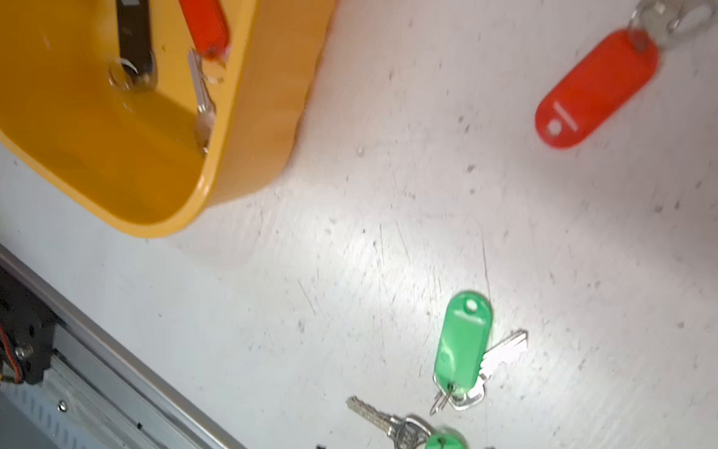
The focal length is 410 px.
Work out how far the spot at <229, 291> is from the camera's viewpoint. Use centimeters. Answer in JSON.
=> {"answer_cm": 26.6}
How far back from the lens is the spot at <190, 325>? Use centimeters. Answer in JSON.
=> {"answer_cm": 28.8}
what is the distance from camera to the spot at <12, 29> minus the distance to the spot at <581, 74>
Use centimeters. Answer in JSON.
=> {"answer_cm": 8.6}
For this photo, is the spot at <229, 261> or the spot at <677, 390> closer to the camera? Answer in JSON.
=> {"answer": "spot at <677, 390>"}
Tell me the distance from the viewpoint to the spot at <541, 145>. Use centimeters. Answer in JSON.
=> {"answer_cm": 16.8}
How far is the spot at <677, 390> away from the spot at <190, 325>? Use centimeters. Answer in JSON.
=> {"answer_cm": 27.7}
